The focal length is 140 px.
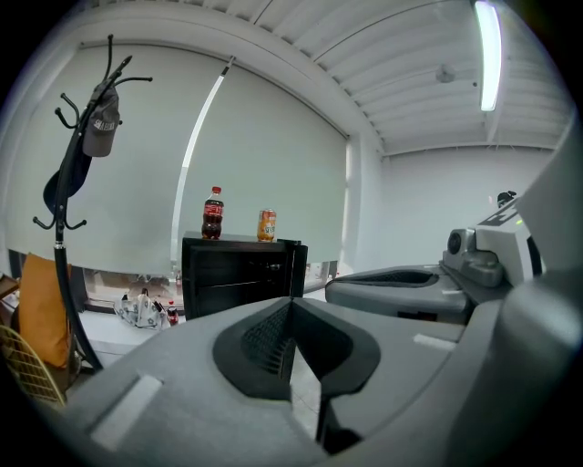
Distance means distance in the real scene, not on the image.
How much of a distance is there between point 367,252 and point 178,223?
2.215 meters

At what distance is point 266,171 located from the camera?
104.3cm

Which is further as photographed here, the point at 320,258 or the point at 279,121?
the point at 320,258

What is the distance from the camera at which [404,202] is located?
2003 mm

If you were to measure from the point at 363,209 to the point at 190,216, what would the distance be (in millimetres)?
1887

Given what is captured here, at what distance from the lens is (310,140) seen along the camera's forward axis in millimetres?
1315

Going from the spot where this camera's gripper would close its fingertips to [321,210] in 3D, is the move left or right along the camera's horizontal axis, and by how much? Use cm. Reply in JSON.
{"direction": "right", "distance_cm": 32.2}

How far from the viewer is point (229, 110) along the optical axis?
796mm

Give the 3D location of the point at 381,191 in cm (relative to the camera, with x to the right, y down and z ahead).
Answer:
(165.6, -74.3, 220.9)

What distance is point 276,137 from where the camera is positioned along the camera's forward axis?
1.070m

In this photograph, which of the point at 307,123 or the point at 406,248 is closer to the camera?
the point at 307,123

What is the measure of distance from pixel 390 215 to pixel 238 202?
250.0cm

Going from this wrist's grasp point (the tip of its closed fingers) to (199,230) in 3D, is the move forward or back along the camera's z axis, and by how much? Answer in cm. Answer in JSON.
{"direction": "forward", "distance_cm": 67.6}

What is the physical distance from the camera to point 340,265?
5.920ft

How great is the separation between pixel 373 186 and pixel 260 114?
1896 millimetres

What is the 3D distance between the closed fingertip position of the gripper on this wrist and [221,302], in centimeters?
75.4

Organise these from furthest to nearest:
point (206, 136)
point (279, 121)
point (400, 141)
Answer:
1. point (400, 141)
2. point (279, 121)
3. point (206, 136)

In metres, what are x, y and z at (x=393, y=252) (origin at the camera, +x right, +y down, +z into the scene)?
(1.807, 0.367, 2.099)

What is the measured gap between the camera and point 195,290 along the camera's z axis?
323 millimetres

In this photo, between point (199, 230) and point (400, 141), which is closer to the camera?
point (199, 230)

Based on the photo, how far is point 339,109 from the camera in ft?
4.470

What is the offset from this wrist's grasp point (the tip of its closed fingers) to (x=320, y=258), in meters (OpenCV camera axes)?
(0.324, 0.254, 1.416)

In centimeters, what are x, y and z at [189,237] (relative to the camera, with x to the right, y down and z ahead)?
(-26.9, 1.6, 31.9)

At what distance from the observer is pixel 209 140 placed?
755 millimetres

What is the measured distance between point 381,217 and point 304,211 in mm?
1746

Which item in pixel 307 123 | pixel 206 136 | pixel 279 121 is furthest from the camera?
pixel 307 123

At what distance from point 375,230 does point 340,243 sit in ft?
2.676
